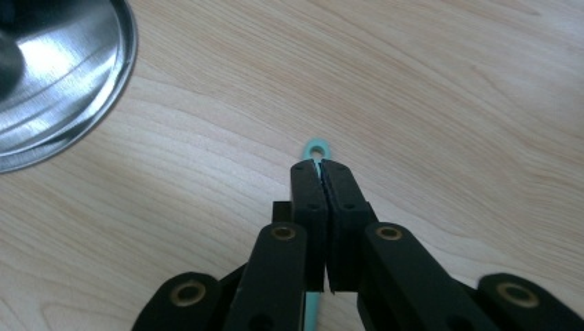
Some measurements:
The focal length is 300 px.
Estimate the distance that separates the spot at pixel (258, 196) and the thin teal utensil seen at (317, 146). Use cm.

Approx. 4.2cm

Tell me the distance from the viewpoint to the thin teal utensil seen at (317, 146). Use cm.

Approx. 16.4cm

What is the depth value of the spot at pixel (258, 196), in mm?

Approx. 158mm

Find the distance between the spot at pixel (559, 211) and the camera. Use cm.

Approx. 15.6cm

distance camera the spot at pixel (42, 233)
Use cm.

Approx. 15.3cm

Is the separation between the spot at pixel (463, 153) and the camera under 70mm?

No

